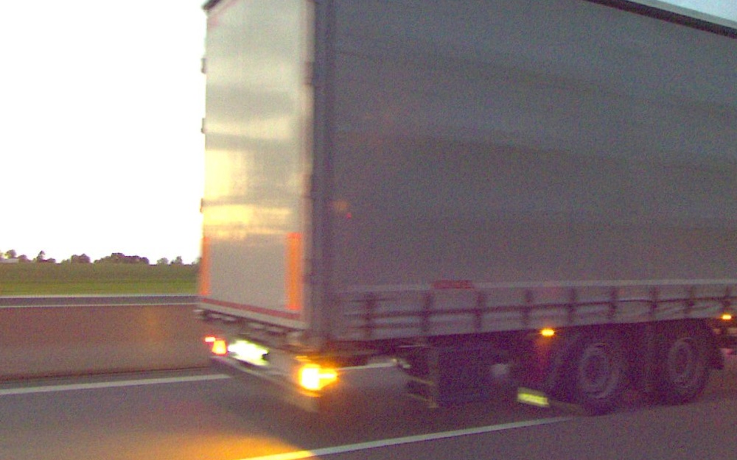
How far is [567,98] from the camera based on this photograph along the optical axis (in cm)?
676

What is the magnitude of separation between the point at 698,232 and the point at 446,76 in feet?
11.5

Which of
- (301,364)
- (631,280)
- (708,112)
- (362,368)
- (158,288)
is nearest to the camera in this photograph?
(158,288)

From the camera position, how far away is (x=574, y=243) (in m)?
6.73

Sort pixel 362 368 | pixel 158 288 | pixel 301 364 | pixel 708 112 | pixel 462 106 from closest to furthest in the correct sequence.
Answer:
pixel 158 288 < pixel 301 364 < pixel 362 368 < pixel 462 106 < pixel 708 112

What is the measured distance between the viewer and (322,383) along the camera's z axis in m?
5.33

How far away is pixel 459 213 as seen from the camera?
19.8ft

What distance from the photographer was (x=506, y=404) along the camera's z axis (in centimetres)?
665

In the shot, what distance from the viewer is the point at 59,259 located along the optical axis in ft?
14.6

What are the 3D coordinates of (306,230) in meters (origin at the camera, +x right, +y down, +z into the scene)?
(-0.46, 0.01, 5.37)

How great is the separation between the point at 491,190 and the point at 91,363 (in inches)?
137

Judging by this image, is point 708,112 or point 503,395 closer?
point 503,395

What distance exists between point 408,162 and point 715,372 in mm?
6426

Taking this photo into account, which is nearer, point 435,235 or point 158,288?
point 158,288

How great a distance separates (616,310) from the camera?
23.2 ft

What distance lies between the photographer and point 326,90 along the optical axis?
542cm

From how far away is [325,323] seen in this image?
5.38 meters

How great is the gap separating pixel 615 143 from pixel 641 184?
55 centimetres

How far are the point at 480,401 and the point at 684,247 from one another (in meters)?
2.89

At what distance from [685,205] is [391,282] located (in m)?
3.70

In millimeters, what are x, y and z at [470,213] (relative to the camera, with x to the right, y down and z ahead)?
(847, -130, 6059)

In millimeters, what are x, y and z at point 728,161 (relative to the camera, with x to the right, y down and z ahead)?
(3918, -708, 8058)
